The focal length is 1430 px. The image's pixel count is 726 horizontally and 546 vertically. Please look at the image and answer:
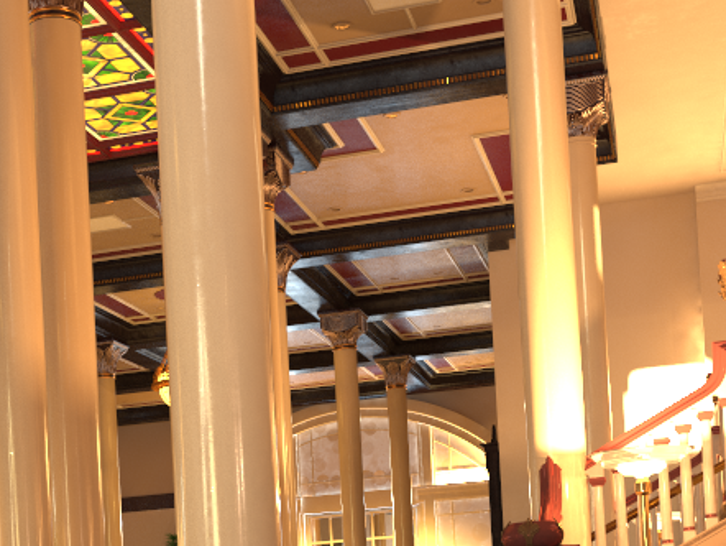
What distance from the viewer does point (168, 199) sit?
16.2ft

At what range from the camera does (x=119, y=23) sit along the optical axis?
40.2ft

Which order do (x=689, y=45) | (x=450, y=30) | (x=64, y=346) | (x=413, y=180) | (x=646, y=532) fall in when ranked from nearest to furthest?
(x=646, y=532) → (x=64, y=346) → (x=450, y=30) → (x=689, y=45) → (x=413, y=180)

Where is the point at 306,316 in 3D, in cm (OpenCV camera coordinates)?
(-87, 69, 2263)

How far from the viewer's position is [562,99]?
30.2ft

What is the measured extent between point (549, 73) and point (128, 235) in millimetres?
10001

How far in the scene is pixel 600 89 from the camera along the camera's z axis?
13.4 m

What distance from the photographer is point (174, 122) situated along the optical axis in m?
4.95

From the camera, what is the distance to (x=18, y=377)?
28.3ft

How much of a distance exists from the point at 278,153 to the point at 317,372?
14.3 metres

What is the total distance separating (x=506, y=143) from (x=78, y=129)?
23.2 ft

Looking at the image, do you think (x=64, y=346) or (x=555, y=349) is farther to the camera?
(x=64, y=346)

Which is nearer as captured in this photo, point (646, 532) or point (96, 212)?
point (646, 532)

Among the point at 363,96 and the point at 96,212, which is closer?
the point at 363,96

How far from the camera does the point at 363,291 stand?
22.2 m

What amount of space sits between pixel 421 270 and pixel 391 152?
535 centimetres

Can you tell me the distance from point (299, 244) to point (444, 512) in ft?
40.6

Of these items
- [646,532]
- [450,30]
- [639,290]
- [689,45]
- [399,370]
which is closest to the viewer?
[646,532]

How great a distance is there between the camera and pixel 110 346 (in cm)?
2260

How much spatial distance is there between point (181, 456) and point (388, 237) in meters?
14.0

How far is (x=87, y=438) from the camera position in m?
9.39

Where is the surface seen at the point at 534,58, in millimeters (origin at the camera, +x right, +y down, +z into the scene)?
(1012, -1250, 9204)

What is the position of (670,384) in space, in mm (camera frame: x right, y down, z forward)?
(3905, 1412, 18364)
